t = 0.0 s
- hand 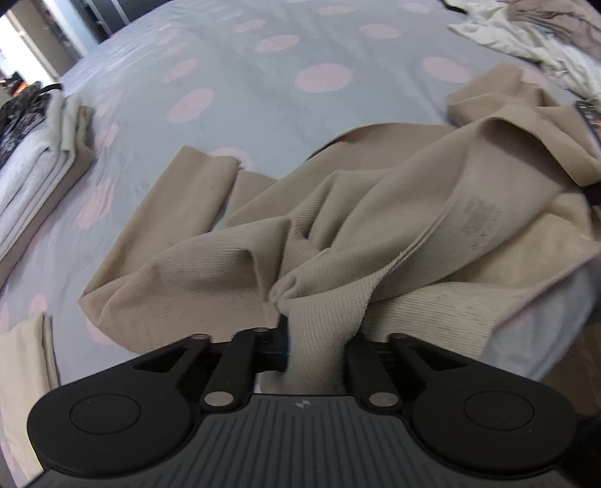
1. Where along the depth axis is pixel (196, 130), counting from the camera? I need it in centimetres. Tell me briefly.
It's 29.7 centimetres away.
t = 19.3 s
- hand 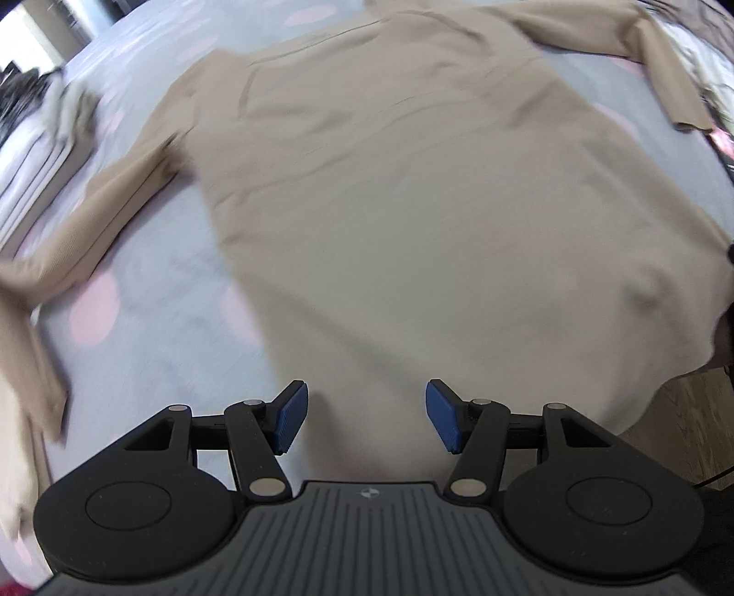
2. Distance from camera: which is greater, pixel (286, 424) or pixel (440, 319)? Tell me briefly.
My answer is pixel (440, 319).
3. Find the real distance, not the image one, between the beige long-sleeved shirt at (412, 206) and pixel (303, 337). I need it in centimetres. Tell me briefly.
9.9 centimetres
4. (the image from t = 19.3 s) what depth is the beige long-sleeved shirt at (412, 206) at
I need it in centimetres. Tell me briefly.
It's about 19.8 centimetres away.
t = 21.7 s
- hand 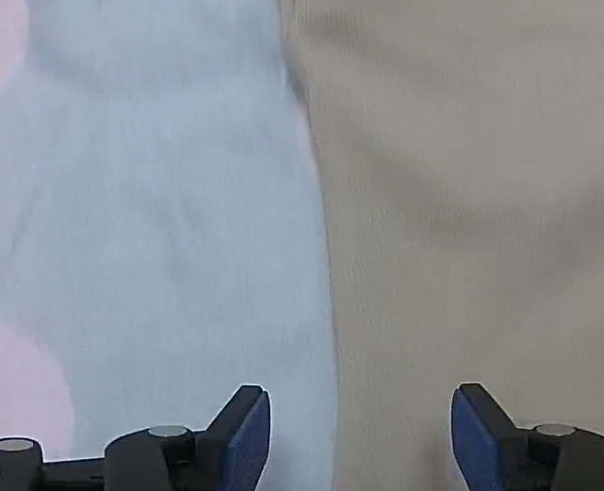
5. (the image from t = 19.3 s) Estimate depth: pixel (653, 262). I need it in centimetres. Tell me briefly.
I'd estimate 17.1 centimetres.
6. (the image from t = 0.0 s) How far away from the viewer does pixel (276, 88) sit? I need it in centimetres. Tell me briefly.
29.8 centimetres, roughly.
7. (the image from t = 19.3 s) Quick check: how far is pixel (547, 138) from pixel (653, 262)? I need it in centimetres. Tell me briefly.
roughly 11.4 centimetres
